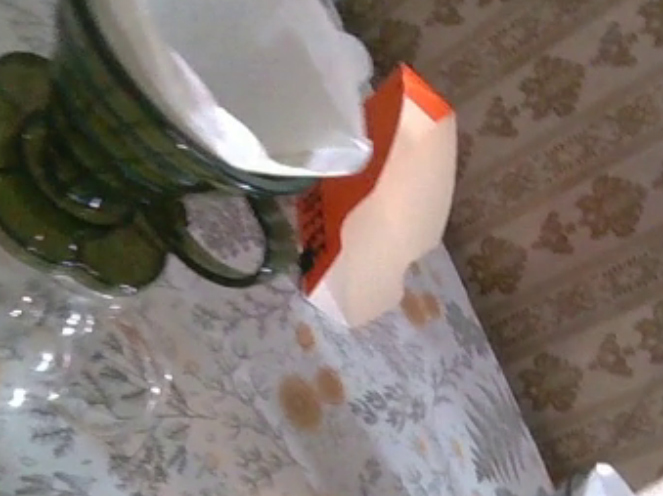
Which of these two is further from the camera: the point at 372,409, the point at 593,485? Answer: point at 372,409
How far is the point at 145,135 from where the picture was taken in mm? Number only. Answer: 220
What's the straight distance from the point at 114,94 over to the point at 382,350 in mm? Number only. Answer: 418
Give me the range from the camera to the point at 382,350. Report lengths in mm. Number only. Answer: 602
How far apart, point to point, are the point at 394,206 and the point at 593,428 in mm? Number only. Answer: 411
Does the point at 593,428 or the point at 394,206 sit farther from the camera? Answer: point at 593,428
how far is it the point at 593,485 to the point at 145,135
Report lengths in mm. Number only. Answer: 251
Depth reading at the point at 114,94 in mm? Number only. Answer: 216
